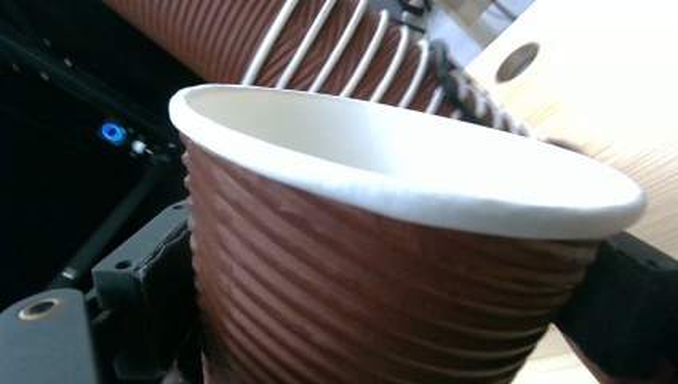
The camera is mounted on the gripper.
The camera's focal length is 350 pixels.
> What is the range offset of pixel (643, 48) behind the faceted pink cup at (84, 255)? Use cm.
Faceted pink cup not visible
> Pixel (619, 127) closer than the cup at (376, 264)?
No
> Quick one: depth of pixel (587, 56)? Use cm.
About 27.9 centimetres
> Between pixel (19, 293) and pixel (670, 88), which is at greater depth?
Pixel (19, 293)
